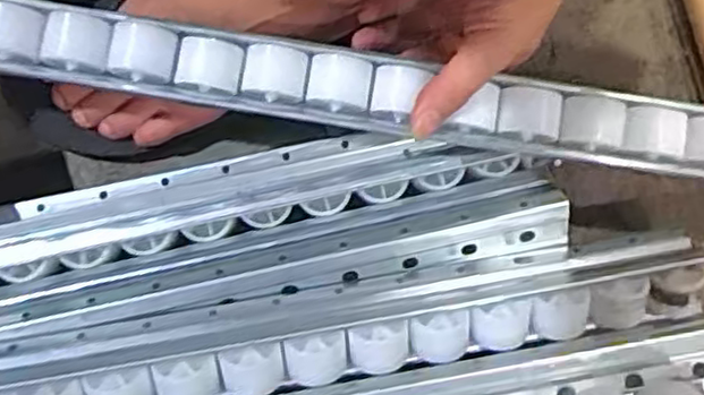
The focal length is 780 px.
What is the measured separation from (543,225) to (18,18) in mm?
318

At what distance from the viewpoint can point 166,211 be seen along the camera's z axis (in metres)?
0.469

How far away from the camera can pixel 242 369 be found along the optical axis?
441 millimetres

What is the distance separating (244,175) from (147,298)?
3.48 inches

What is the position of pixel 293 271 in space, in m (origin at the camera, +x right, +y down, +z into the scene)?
(-0.035, 0.042, 0.466)

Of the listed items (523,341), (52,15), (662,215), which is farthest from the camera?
(662,215)

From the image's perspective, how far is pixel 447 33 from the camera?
45.1 centimetres

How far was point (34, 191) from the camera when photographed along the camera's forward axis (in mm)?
477

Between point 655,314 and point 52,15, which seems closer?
point 52,15

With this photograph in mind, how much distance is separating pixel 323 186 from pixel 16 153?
0.188m

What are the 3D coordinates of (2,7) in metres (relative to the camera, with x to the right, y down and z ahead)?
(-0.183, -0.101, 0.402)

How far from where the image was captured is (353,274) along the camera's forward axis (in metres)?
0.464

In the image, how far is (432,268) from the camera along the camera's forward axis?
46.5 cm

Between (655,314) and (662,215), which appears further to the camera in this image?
(662,215)

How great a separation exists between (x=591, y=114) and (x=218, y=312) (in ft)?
0.783

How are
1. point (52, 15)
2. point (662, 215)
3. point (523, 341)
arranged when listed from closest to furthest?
point (52, 15)
point (523, 341)
point (662, 215)

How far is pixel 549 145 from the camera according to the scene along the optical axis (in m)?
0.438

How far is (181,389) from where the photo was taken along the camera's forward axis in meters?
0.443

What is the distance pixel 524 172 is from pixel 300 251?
14.7cm

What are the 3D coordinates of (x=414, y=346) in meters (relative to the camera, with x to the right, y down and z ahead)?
(0.036, 0.084, 0.454)

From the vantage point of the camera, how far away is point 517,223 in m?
0.465

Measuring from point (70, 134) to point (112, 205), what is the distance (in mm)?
73

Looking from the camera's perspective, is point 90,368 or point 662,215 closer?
point 90,368
